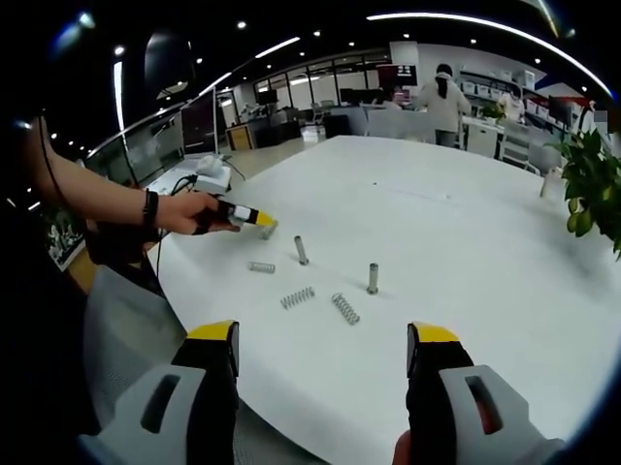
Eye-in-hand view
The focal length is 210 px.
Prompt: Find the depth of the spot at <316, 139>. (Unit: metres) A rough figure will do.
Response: Looks like 4.59 m.

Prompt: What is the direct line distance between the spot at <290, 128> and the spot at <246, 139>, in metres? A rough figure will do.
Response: Straight line: 1.16 m.

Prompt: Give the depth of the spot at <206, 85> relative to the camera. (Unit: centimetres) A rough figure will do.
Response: About 416 cm from the camera.

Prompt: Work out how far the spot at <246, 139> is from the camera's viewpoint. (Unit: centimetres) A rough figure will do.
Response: About 463 cm.

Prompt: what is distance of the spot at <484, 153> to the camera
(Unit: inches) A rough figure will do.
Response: Maybe 73 in.

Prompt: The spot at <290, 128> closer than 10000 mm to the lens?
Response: yes

